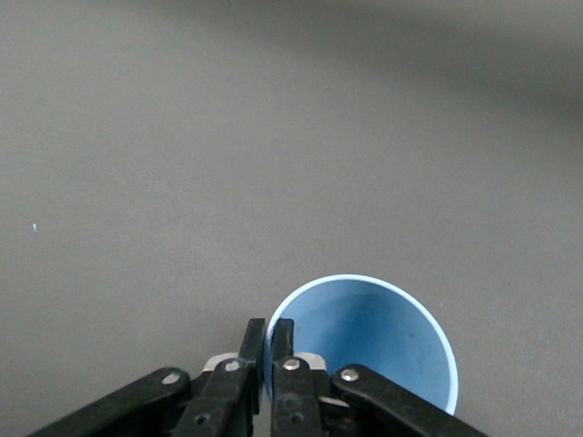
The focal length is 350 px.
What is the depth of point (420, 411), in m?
0.094
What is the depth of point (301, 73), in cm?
36.1
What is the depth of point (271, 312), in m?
0.260
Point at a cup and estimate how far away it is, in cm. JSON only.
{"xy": [355, 319], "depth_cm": 18.5}
